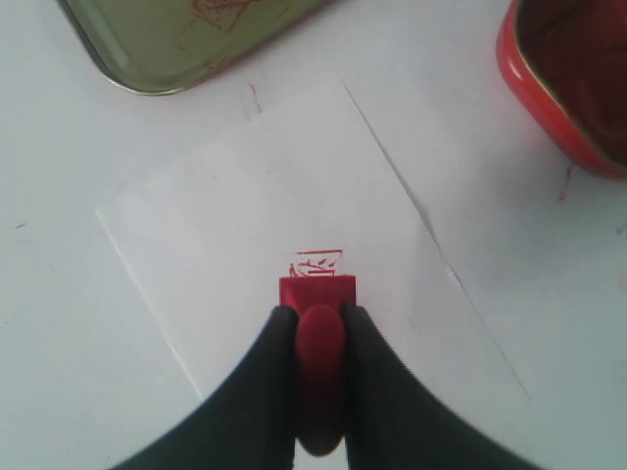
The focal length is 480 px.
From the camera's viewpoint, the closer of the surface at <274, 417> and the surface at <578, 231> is the surface at <274, 417>.
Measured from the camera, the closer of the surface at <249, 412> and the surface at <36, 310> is the surface at <249, 412>.
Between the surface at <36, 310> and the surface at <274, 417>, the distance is 15 cm.
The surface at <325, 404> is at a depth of 9 cm.
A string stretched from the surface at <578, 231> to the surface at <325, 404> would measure 12 cm.
